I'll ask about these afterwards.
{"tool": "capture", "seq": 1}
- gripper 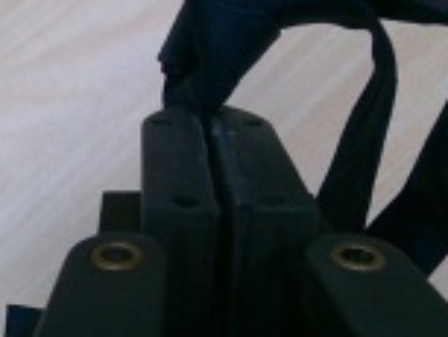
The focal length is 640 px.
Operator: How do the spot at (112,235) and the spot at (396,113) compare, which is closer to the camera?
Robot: The spot at (112,235) is the nearer one.
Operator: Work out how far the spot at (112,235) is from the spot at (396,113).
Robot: ~5.4 in
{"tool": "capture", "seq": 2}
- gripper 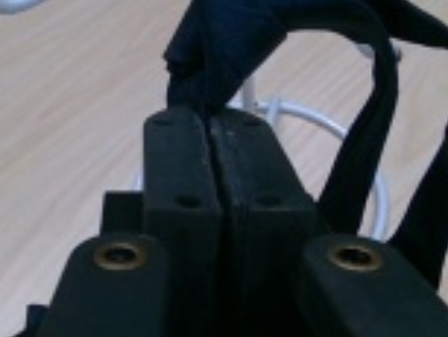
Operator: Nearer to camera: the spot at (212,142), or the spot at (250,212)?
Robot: The spot at (250,212) sits closer.
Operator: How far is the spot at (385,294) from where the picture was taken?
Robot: Looks like 2.8 in.
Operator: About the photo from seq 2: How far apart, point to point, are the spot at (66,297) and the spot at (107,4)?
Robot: Approximately 16.4 in.
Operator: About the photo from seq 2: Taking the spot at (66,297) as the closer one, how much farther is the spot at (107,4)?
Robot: by 15.3 in
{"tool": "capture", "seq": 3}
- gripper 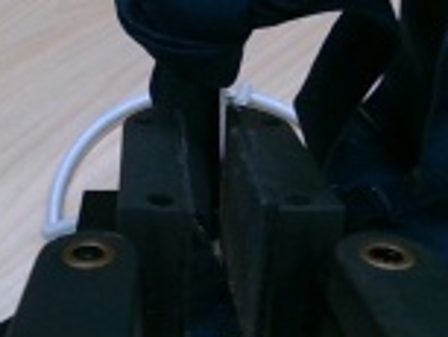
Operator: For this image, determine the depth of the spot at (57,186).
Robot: 10.5 in, roughly.
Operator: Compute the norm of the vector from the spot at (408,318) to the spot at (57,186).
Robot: Somewhere around 8.7 in.
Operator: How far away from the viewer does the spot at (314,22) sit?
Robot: I'd say 13.5 in.
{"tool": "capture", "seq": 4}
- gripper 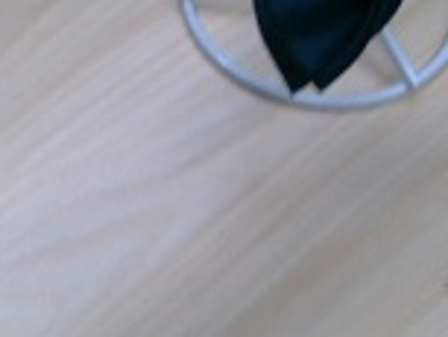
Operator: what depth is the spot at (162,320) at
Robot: I'd say 9.6 in.
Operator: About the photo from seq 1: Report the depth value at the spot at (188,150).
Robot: The camera is 4.1 in from the spot at (188,150).
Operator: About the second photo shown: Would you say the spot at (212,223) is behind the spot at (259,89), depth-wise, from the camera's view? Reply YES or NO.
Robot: NO
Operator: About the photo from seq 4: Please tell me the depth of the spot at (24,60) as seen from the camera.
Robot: 11.4 in.
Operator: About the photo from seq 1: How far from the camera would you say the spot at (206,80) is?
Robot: I'd say 4.8 in.
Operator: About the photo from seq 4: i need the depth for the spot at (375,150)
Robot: Depth: 11.0 in.
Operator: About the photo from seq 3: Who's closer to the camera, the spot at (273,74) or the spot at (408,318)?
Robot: I'd say the spot at (408,318).
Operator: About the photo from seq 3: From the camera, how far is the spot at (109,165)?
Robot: The camera is 11.1 in from the spot at (109,165).
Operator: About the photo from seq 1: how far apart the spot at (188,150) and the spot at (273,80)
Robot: Straight line: 4.1 in.
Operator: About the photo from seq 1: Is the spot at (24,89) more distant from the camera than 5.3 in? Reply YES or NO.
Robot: YES
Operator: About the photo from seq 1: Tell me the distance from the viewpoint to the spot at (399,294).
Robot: About 2.8 in.
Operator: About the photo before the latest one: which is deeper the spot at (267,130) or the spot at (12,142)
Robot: The spot at (12,142) is further away.
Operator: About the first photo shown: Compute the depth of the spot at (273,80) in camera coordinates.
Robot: Depth: 7.9 in.
